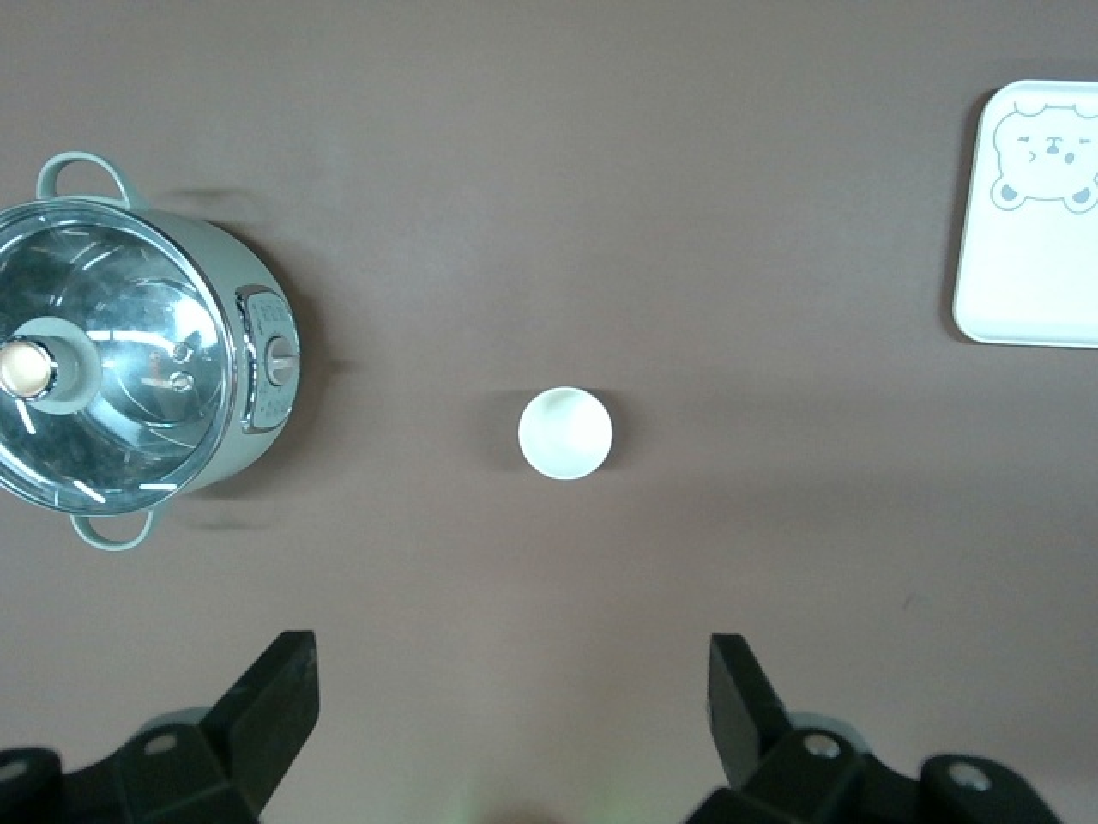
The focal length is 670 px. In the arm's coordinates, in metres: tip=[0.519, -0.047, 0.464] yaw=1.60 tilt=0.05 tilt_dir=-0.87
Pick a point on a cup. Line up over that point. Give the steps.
Cup: at (567, 431)
Going straight down, the gripper lands at: (561, 438)
Gap right in the picture: about 0.004 m
Gap up in the picture: about 0.005 m
Picture right, in the arm's axes = (cos(yaw), sin(yaw)) = (cos(1.60), sin(1.60)) = (-0.029, 1.000)
Picture up, in the arm's axes = (-sin(yaw), cos(yaw)) = (-1.000, -0.029)
Move = gap right * picture right + gap up * picture up = 0.004 * (-0.029, 1.000) + 0.005 * (-1.000, -0.029) = (-0.005, 0.004) m
Goal = tip + move = (0.519, -0.047) + (-0.005, 0.004) = (0.514, -0.043) m
Length of the move = sqrt((-0.005)^2 + 0.004^2) = 0.006 m
Lined up before moving (within 0.02 m)? 0.006 < 0.02, so yes
